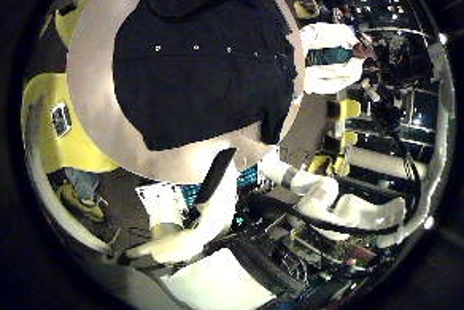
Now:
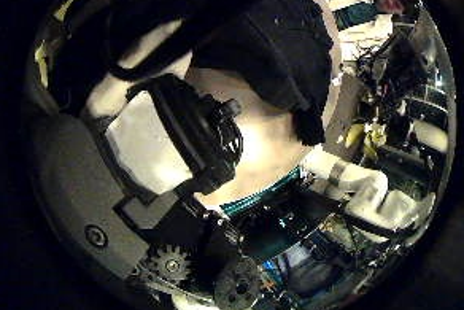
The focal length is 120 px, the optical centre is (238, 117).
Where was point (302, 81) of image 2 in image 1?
[265, 97]
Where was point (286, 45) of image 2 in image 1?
[258, 69]
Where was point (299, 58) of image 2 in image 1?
[266, 80]
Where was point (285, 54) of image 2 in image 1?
[256, 75]
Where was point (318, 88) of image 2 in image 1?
[277, 105]
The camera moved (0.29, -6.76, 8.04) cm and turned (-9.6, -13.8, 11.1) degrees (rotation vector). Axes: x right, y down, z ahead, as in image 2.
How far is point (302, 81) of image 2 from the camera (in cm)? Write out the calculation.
In image 1: (265, 97)
Lens distortion: too large to triangulate
Depth by eye ≈ 26.3 cm
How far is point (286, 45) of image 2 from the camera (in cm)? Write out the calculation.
In image 1: (258, 69)
Lens distortion: too large to triangulate
Depth by eye ≈ 23.0 cm
